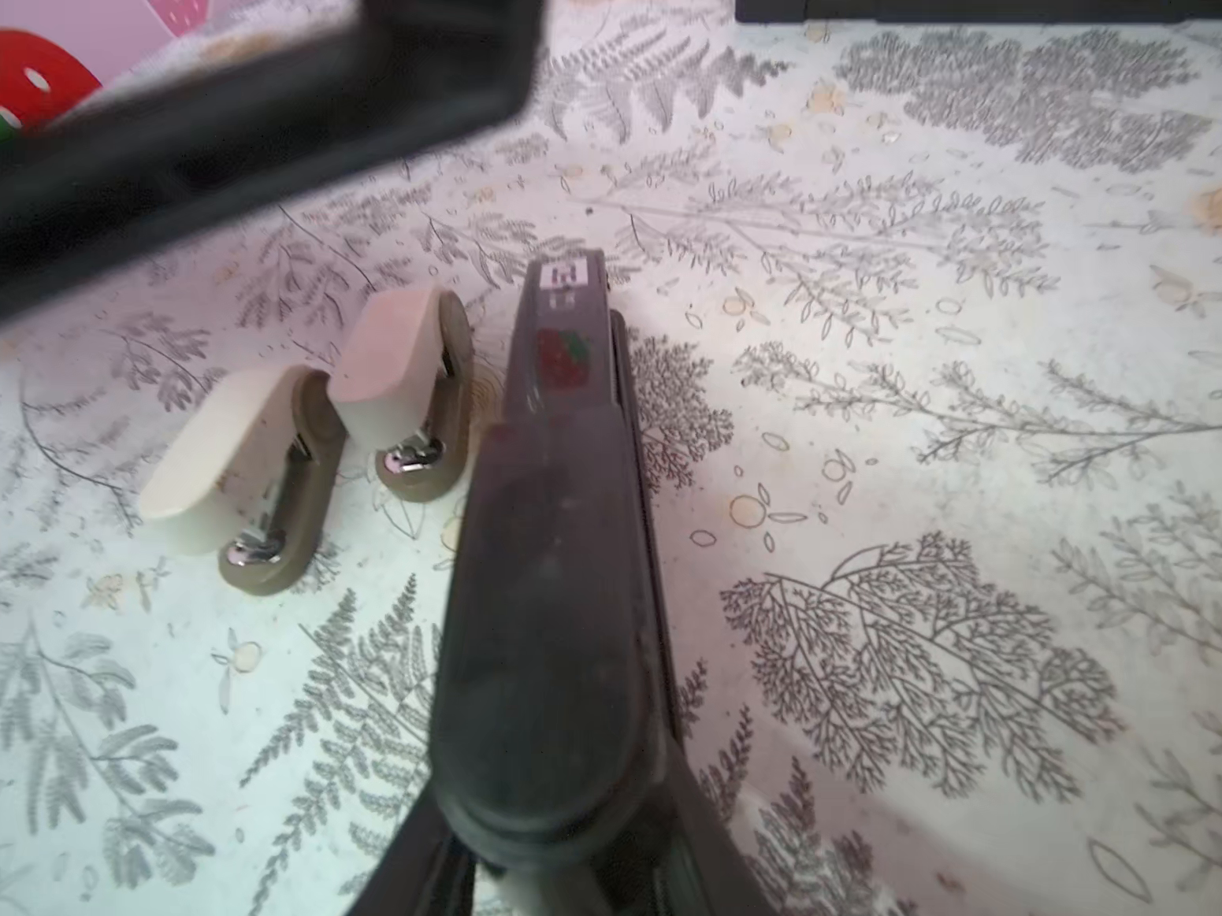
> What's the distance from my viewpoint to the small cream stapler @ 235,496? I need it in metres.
0.137
